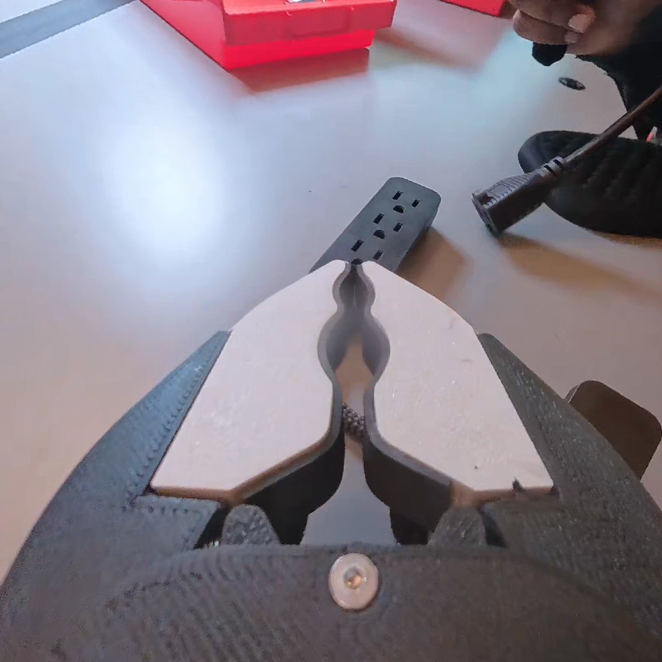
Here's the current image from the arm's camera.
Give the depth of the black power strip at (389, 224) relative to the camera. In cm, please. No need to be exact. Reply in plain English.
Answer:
24 cm from the camera.
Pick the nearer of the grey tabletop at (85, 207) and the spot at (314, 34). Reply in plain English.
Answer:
The grey tabletop at (85, 207) is in front.
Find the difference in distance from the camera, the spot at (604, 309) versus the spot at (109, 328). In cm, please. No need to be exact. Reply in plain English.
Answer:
About 5 cm.
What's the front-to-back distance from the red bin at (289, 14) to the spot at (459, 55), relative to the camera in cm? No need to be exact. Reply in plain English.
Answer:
Just about 13 cm.
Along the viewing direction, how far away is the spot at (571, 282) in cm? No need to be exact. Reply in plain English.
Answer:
Somewhere near 27 cm.
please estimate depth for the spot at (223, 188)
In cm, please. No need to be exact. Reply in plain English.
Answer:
28 cm or so.
